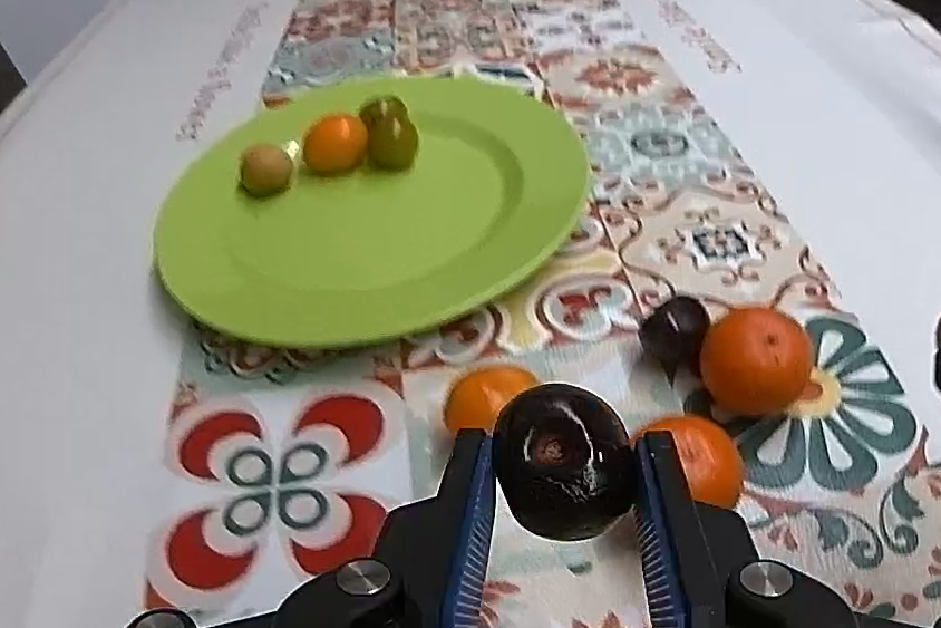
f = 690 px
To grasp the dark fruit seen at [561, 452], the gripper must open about 2.3 cm.
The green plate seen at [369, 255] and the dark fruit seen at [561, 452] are 21.6 cm apart.
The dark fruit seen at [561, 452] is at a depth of 10.8 cm.
